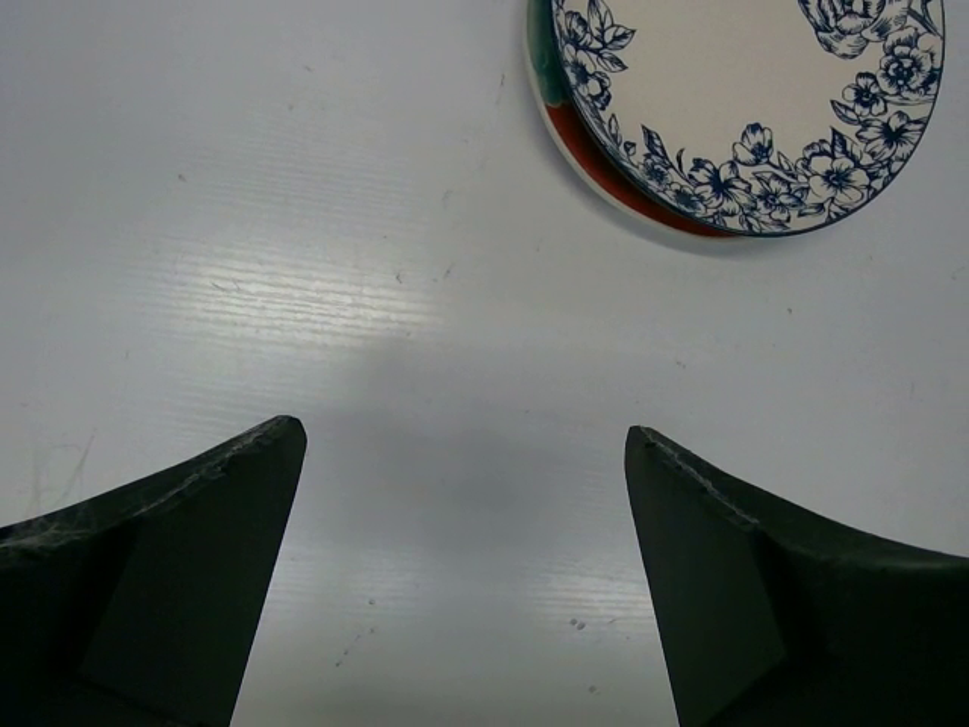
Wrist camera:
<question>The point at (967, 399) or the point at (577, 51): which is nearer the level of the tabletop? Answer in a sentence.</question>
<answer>Of the point at (967, 399) and the point at (577, 51), the point at (967, 399) is lower.</answer>
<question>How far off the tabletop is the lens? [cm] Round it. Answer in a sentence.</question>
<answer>The lens's height over the tabletop is 32 cm.</answer>
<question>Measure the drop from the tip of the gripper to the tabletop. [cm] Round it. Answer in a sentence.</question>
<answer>To bring its tips level with the tabletop, the hand must descend 17 cm.</answer>
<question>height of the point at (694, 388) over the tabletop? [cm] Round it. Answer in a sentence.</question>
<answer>Relative to the tabletop, the height of the point at (694, 388) is 0 cm.</answer>
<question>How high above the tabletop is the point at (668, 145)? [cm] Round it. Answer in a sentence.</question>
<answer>Measured up from the tabletop, the point at (668, 145) is at 3 cm.</answer>
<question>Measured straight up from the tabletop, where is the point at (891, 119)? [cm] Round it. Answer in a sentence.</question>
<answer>The point at (891, 119) is 4 cm above the tabletop.</answer>
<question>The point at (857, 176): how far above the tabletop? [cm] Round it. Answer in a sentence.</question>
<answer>Relative to the tabletop, the height of the point at (857, 176) is 4 cm.</answer>
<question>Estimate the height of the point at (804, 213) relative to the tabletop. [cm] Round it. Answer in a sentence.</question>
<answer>Measured up from the tabletop, the point at (804, 213) is at 4 cm.</answer>
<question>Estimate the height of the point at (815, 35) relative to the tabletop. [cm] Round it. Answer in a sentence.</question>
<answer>Relative to the tabletop, the height of the point at (815, 35) is 3 cm.</answer>
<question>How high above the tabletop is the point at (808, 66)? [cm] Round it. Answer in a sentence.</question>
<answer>Relative to the tabletop, the height of the point at (808, 66) is 3 cm.</answer>
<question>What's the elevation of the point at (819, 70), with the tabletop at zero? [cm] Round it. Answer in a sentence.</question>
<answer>Measured up from the tabletop, the point at (819, 70) is at 3 cm.</answer>
